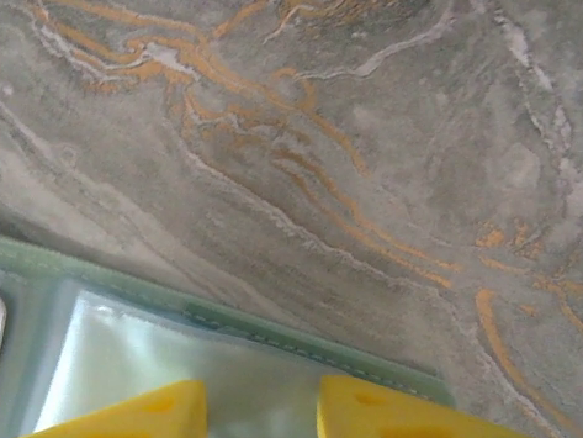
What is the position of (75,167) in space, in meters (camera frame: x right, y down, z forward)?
(-0.043, -0.010, 0.093)

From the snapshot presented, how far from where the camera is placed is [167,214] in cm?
9.5

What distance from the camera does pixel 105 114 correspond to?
0.092m

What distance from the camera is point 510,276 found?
0.324 feet

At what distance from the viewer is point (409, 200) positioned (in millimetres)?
96

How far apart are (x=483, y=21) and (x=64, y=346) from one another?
0.103 metres

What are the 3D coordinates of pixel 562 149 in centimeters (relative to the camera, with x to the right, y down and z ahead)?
(5.2, -1.3, 9.6)

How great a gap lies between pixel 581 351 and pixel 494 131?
0.048 meters

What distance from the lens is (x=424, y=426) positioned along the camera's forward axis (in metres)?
0.073

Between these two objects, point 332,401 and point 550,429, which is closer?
point 332,401

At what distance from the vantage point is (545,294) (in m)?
0.099

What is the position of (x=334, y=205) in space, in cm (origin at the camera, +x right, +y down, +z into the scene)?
(0.8, -0.3, 9.6)

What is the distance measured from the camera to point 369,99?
9.3 cm

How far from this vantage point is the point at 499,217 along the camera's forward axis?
97 millimetres

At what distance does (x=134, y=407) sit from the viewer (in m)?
0.076

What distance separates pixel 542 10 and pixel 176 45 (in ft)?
0.226

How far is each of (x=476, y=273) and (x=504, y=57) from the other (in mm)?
42

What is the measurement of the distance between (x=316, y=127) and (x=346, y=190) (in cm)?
1.4

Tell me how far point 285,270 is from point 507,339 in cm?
4.7
